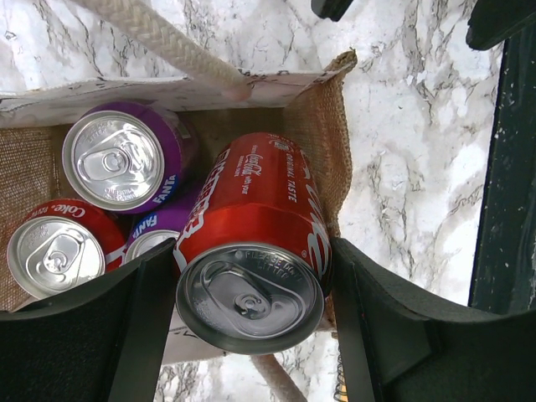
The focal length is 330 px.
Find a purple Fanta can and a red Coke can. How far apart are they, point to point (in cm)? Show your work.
Purple Fanta can: pixel (129, 152), depth ≈ 17.6 cm
Red Coke can: pixel (68, 240), depth ≈ 18.5 cm
Gap in the image plane ≈ 6.2 cm
Depth gap = 18.5 − 17.6 = 0.9 cm
Total distance = √(gap in the image plane² + depth gap²) = √(6.2² + 0.9²) = 6.3 cm
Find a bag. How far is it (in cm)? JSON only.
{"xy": [39, 182], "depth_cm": 22.8}
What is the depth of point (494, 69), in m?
0.29
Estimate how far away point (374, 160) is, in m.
0.30
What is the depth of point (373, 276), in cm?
9.6
